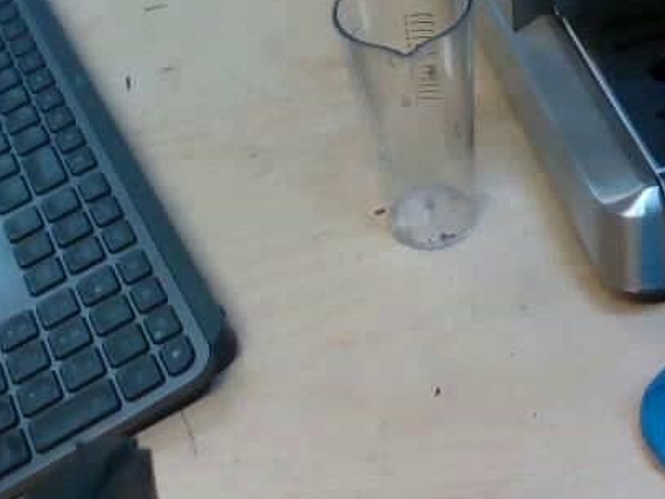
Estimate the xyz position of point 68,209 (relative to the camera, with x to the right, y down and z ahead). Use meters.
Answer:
(-0.122, -0.018, 0.473)

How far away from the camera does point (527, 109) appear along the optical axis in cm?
44.6

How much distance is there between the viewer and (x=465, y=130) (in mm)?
405

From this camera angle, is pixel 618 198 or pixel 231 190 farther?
pixel 231 190

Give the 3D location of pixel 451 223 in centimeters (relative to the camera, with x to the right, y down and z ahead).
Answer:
(5.2, -1.2, 43.6)

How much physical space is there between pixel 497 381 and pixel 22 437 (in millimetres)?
187

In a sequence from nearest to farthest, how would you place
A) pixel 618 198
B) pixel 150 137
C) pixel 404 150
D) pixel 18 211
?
pixel 618 198 → pixel 404 150 → pixel 18 211 → pixel 150 137

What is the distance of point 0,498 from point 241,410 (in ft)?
0.312

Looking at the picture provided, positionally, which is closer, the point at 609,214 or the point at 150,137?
the point at 609,214

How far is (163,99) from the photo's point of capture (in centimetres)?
54.8

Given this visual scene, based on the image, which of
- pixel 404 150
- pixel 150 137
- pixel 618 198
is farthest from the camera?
pixel 150 137

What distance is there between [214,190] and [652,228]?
21.8 cm

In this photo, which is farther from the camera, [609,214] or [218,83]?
[218,83]

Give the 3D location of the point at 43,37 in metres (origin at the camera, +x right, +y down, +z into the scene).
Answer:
(-0.160, -0.118, 0.572)

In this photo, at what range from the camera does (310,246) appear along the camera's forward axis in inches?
17.98

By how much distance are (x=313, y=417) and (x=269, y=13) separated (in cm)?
28.1

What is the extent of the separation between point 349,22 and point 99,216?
15.6cm

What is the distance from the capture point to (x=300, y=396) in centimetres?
40.1

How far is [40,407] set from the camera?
0.405 meters

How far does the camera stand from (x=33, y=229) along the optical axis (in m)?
0.471

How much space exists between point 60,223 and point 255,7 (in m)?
0.195

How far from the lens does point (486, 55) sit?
0.522m

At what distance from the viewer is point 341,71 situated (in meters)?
0.539
